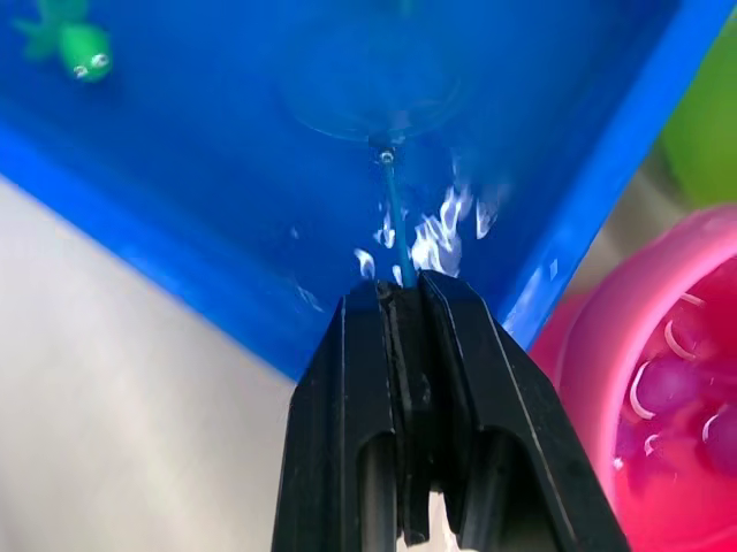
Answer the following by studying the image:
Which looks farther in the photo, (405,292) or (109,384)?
(109,384)

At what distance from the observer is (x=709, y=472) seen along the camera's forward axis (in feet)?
0.494

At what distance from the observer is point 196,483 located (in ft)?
0.585

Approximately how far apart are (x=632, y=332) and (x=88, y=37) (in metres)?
0.185

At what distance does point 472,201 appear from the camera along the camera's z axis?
0.143 meters

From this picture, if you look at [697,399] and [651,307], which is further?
[697,399]

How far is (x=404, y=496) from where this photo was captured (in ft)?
0.208

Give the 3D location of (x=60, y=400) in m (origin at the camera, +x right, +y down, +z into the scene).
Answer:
(-0.129, 0.054, 0.187)

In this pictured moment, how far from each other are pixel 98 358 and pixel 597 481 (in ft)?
0.635

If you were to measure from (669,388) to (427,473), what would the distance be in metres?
0.121

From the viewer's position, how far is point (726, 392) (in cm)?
13.9

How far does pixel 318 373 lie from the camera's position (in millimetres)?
65

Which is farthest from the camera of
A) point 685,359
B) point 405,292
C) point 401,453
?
point 685,359

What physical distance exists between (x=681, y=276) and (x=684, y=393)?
66mm

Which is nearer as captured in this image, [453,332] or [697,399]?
[453,332]

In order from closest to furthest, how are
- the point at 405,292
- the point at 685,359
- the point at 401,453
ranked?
the point at 401,453 < the point at 405,292 < the point at 685,359

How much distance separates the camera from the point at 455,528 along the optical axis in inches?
2.57

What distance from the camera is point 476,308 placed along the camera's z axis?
72mm

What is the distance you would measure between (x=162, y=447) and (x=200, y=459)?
17mm

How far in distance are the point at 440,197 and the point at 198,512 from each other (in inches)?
6.04

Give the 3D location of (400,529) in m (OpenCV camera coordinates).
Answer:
(0.005, 0.037, 0.065)

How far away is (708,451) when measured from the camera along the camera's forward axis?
0.148 m

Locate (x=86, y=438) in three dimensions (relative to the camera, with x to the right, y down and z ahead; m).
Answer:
(-0.116, 0.069, 0.184)
